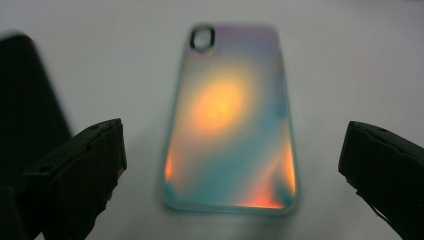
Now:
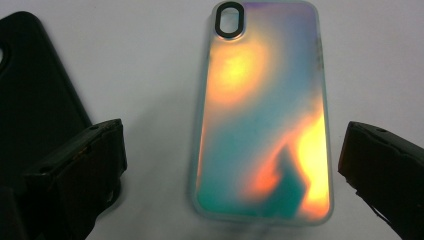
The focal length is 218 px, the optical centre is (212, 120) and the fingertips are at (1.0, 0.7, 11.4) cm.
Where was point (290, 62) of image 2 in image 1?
[255, 74]
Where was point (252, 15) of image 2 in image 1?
[222, 37]
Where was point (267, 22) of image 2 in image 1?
[235, 42]
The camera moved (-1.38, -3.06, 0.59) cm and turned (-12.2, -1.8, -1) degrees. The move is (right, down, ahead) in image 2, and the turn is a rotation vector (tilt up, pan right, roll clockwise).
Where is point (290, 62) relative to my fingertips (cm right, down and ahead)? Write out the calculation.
Match in image 1: (255, 74)
Lens distortion: small
Corrected for the turn = (255, 74) rotated by (12.2, 1.8, 1) degrees = (267, 23)
Shift in y = 23 − 62 = -39 px
Pixels from centre = 23 − 120 = -97 px
Depth = (focal length × move down − pixels from centre × move ahead) / shift = (218 × (-3.06) − (-97) × 0.59) / (-39) = (-667.08 − (-57.23)) / (-39) = -609.85 / (-39) = 15.6 cm
Right of the camera = (x − centre x) × depth / focal length = (290 − 212) × 15.6 / 218 = 5.6 cm
Down from the camera = (y − centre y) × depth / focal length = (62 − 120) × 15.6 / 218 = -4.2 cm
Offset = (right, down, depth) − fingertips = (5.6, -4.2, 15.6) − (1.0, 0.7, 11.4) = (4.6, -4.9, 4.2) cm
Is that point where the fingertips would close? no
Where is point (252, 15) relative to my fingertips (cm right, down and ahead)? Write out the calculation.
Match in image 1: (222, 37)
Lens distortion: small
Corrected for the turn = (222, 37) rotated by (12.2, 1.8, 1) degrees = (233, -22)
Shift in y = -22 − 15 = -37 px
Pixels from centre = -22 − 120 = -142 px
Depth = (focal length × move down − pixels from centre × move ahead) / shift = (218 × (-3.06) − (-142) × 0.59) / (-37) = (-667.08 − (-83.78)) / (-37) = -583.3 / (-37) = 15.8 cm
Right of the camera = (x − centre x) × depth / focal length = (252 − 212) × 15.8 / 218 = 2.9 cm
Down from the camera = (y − centre y) × depth / focal length = (15 − 120) × 15.8 / 218 = -7.6 cm
Offset = (right, down, depth) − fingertips = (2.9, -7.6, 15.8) − (1.0, 0.7, 11.4) = (1.9, -8.3, 4.4) cm
Is that point where the fingertips would close? no
